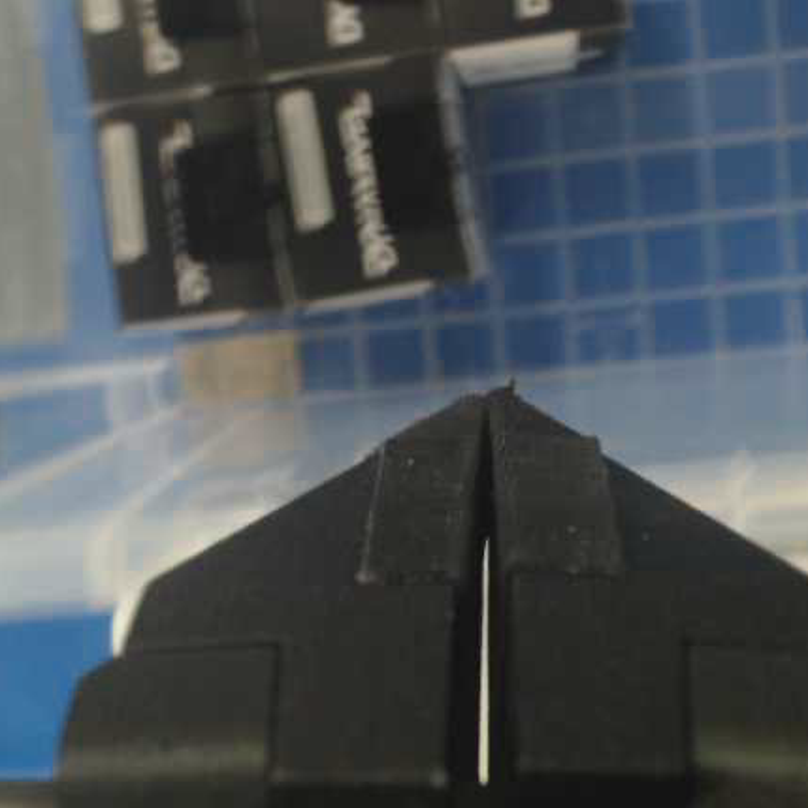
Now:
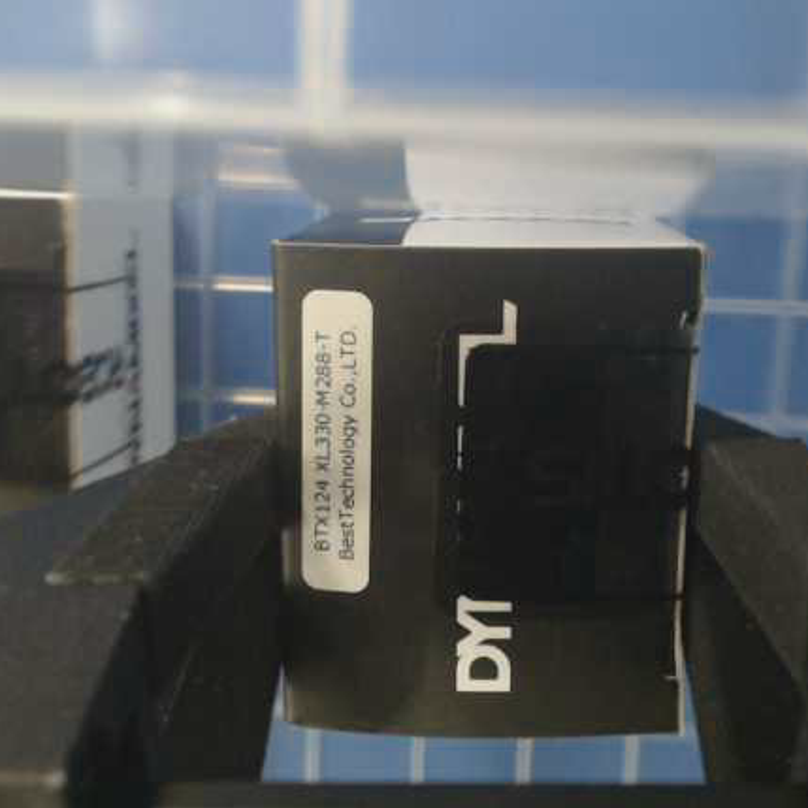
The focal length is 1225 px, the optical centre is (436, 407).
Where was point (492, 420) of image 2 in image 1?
out of view
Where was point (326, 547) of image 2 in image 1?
out of view
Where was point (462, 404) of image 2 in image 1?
out of view
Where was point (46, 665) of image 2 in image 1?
on the gripper
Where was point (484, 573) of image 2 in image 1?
out of view
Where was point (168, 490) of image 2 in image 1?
on the gripper
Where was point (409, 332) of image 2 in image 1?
out of view
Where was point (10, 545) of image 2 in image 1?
on the gripper
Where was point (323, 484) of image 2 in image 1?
out of view
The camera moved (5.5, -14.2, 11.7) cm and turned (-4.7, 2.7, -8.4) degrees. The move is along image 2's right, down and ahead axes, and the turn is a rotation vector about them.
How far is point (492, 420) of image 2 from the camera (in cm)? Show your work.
In image 1: out of view, so can't triangulate
Estimated depth ≈ 13.1 cm
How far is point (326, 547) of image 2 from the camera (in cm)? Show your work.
In image 1: out of view, so can't triangulate
Estimated depth ≈ 13.6 cm
